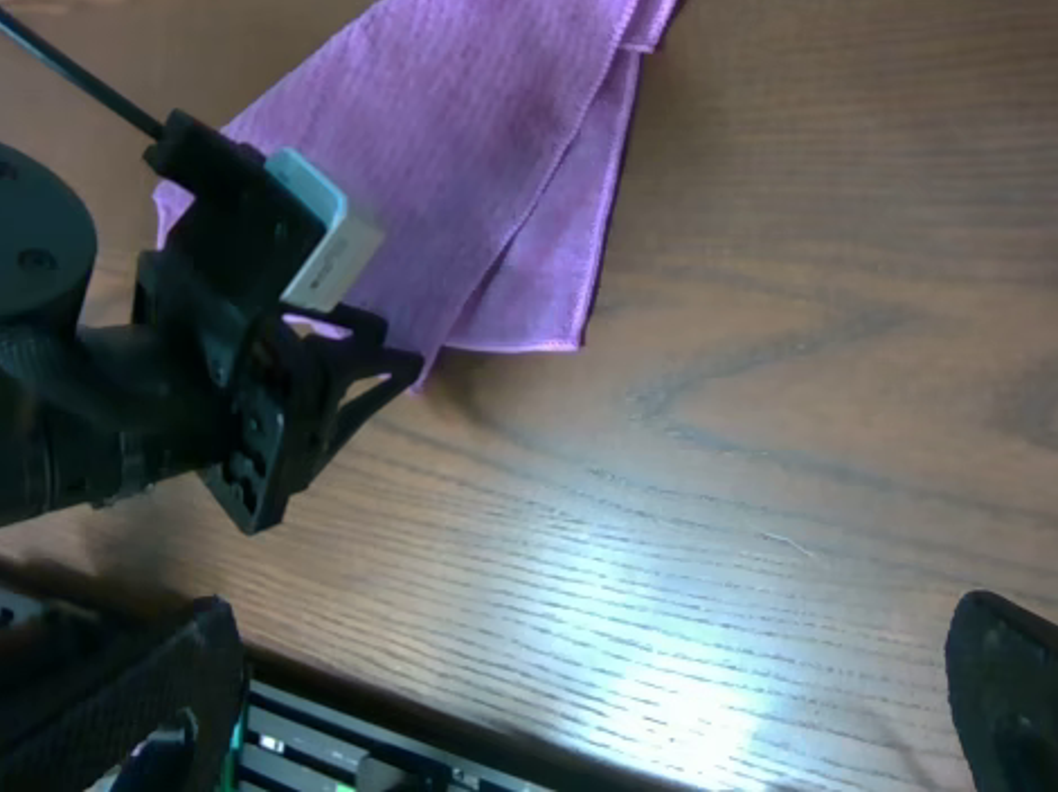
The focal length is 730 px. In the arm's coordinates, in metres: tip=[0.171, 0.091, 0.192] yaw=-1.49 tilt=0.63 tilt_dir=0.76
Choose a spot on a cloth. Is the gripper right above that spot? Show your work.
Cloth: at (458, 106)
Where the gripper would land: (806, 499)
Error right in the picture ≈ -0.160 m
Error up in the picture ≈ 0.180 m
Picture right, in the arm's axes = (cos(yaw), sin(yaw)) = (cos(-1.49), sin(-1.49)) = (0.081, -0.997)
Picture up, in the arm's axes = (-sin(yaw), cos(yaw)) = (0.997, 0.081)
Move = error right × picture right + error up × picture up = -0.160 × (0.081, -0.997) + 0.180 × (0.997, 0.081) = (0.166, 0.174) m
New position = tip + move = (0.171, 0.091) + (0.166, 0.174) = (0.337, 0.265) m
Length of the move = √(0.166² + 0.174²) = 0.240 m
Lined up (within 0.02 m)? 0.240 ≥ 0.02, so no
